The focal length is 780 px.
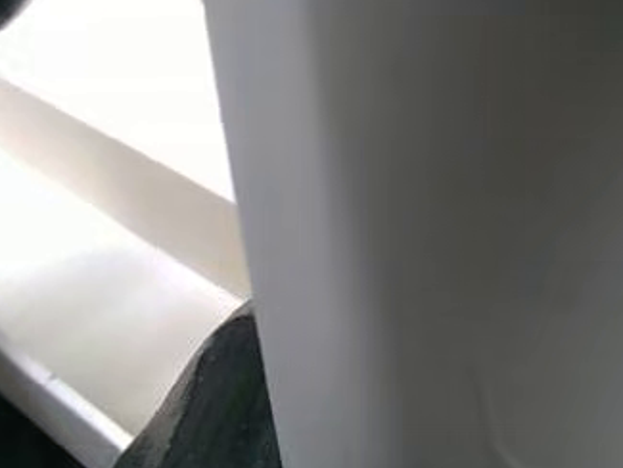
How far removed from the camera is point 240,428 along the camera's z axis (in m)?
0.06

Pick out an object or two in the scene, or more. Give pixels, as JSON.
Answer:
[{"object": "leg", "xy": [554, 210]}]

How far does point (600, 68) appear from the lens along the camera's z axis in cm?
4.4

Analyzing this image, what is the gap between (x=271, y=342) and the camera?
0.06 m

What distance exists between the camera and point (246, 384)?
0.219ft
